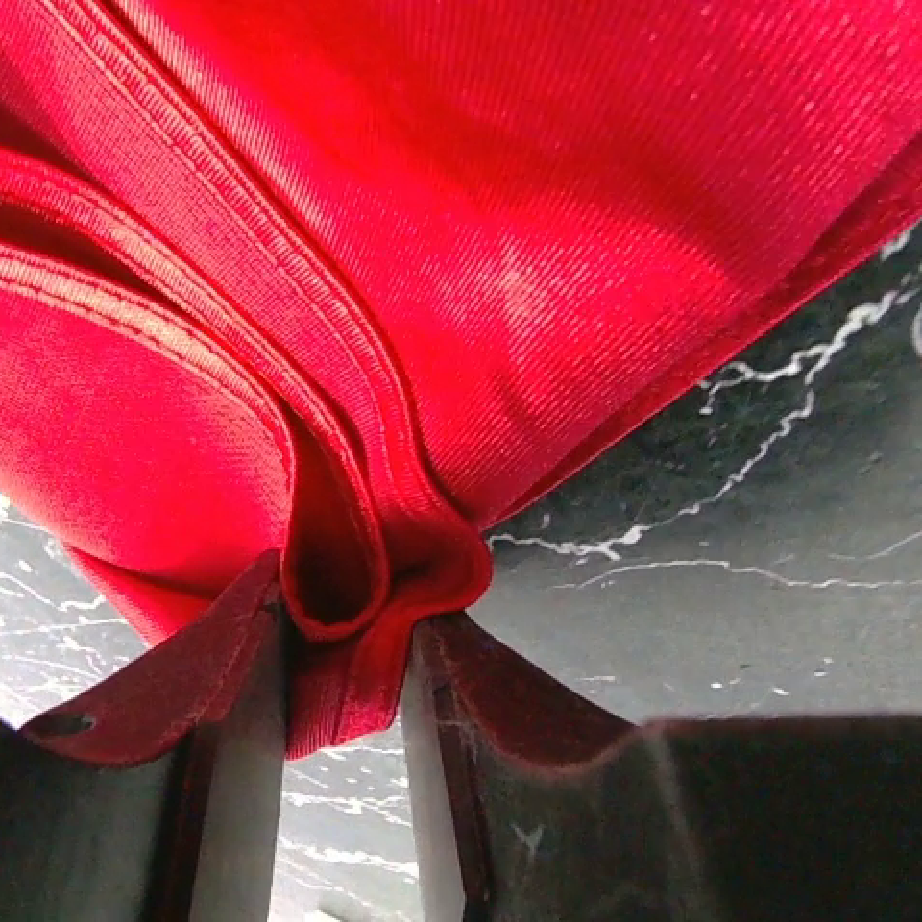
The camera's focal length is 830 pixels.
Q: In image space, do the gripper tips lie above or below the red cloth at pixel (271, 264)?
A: below
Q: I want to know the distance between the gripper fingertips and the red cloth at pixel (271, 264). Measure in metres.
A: around 0.066 m
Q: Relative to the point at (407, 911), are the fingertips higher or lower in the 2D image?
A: higher
